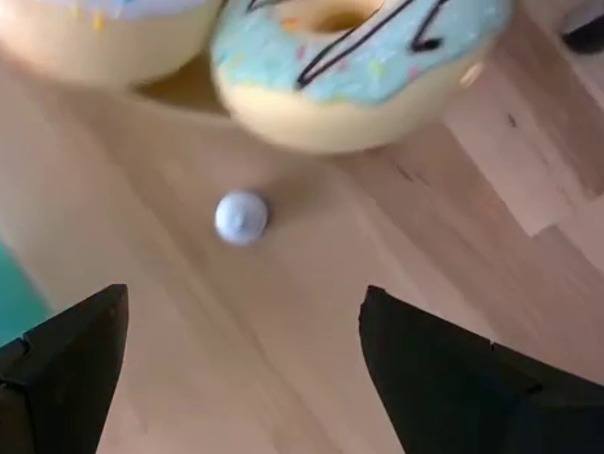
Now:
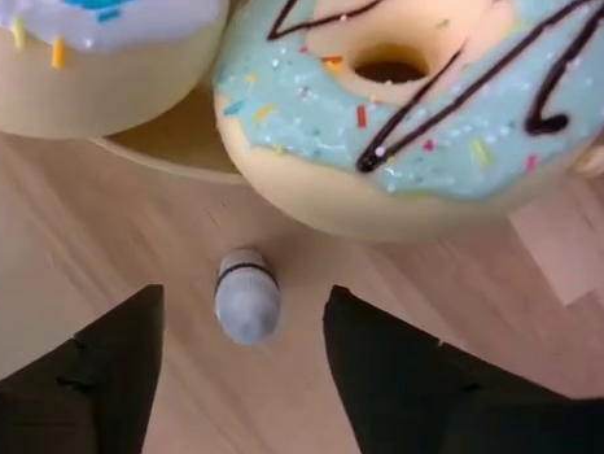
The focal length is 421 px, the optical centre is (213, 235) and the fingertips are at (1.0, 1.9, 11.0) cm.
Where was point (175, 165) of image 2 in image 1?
[185, 112]
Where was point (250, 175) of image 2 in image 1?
[233, 107]
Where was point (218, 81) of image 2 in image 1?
[212, 45]
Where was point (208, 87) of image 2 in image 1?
[207, 52]
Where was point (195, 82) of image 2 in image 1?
[196, 48]
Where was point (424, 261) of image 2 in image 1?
[401, 199]
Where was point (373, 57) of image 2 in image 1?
[328, 23]
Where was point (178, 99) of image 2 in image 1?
[183, 58]
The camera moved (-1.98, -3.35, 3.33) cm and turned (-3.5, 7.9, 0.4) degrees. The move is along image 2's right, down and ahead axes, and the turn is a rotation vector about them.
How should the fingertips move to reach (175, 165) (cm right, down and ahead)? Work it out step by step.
In image 1: (185, 112)
Lens distortion: small
Corrected for the turn = (185, 112) rotated by (3.5, -7.9, -0.4) degrees = (124, 81)
Shift in y = 81 − 165 = -84 px
Pixels from centre = 81 − 235 = -154 px
Depth = (focal length × move down − pixels from centre × move ahead) ÷ shift = (421 × (-3.35) − (-154) × 3.33) ÷ (-84) = (-1410.35 − (-512.82)) ÷ (-84) = -897.53 ÷ (-84) = 10.7 cm
Right of the camera = (x − centre x) × depth ÷ focal length = (175 − 213) × 10.7 ÷ 421 = -1.0 cm
Down from the camera = (y − centre y) × depth ÷ focal length = (165 − 235) × 10.7 ÷ 421 = -1.8 cm
From the fingertips = (right, down, depth) − fingertips = (-1.0, -1.8, 10.7) − (1.0, 1.9, 11.0) = (-2.0, -3.7, -0.3) cm
If I closed now, would that point be between the fingertips? no
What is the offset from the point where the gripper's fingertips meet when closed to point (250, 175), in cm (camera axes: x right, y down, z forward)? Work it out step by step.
In image 1: (233, 107)
Lens distortion: small
Corrected for the turn = (233, 107) rotated by (3.5, -7.9, -0.4) degrees = (174, 78)
Shift in y = 78 − 175 = -97 px
Pixels from centre = 78 − 235 = -157 px
Depth = (focal length × move down − pixels from centre × move ahead) ÷ shift = (421 × (-3.35) − (-157) × 3.33) ÷ (-97) = (-1410.35 − (-522.81)) ÷ (-97) = -887.54 ÷ (-97) = 9.1 cm
Right of the camera = (x − centre x) × depth ÷ focal length = (250 − 213) × 9.1 ÷ 421 = 0.8 cm
Down from the camera = (y − centre y) × depth ÷ focal length = (175 − 235) × 9.1 ÷ 421 = -1.3 cm
From the fingertips = (right, down, depth) − fingertips = (0.8, -1.3, 9.1) − (1.0, 1.9, 11.0) = (-0.2, -3.2, -1.9) cm
If I closed now, would that point be between the fingertips? no
